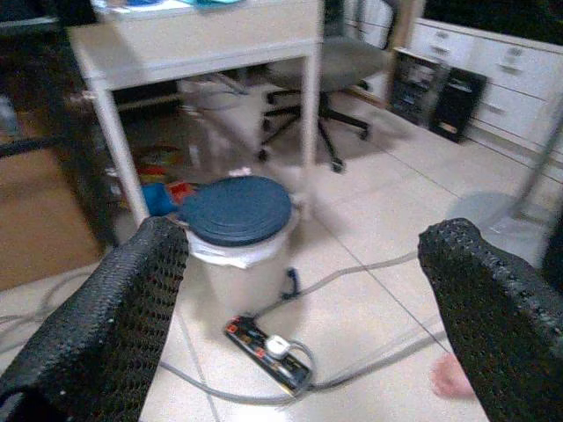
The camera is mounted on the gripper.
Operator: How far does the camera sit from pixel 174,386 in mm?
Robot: 828 mm.
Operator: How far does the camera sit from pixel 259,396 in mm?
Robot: 805 mm.
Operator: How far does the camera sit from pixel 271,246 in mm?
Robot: 805 mm.
